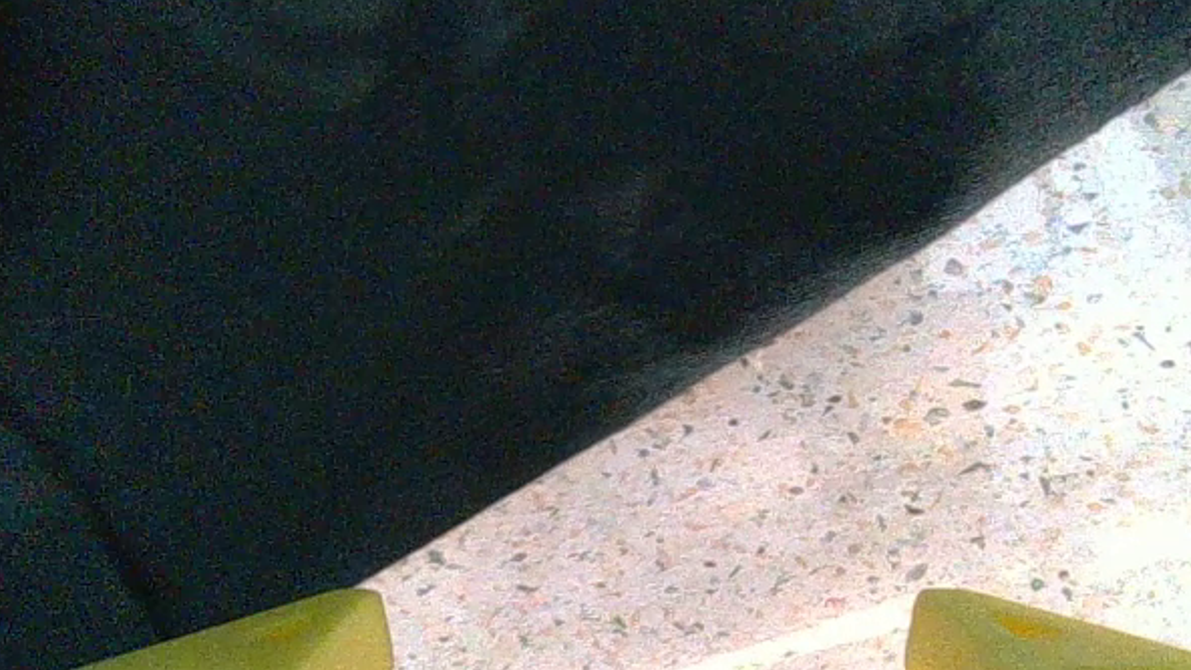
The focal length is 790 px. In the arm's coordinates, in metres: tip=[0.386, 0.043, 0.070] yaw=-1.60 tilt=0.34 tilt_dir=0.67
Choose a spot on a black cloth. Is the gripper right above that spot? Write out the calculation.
Black cloth: at (411, 161)
Where the gripper would land: (715, 457)
Offset right in the picture ≈ -0.058 m
Offset up in the picture ≈ 0.055 m
Picture right, in the arm's axes = (cos(yaw), sin(yaw)) = (cos(-1.60), sin(-1.60)) = (-0.029, -1.000)
Picture up, in the arm's axes = (-sin(yaw), cos(yaw)) = (1.000, -0.029)
Move = offset right * picture right + offset up * picture up = -0.058 * (-0.029, -1.000) + 0.055 * (1.000, -0.029) = (0.057, 0.056) m
Target = tip + move = (0.386, 0.043) + (0.057, 0.056) = (0.443, 0.099) m
Distance to move = sqrt(0.057^2 + 0.056^2) = 0.080 m
Lined up (within 0.02 m)? 0.080 >= 0.02, so no
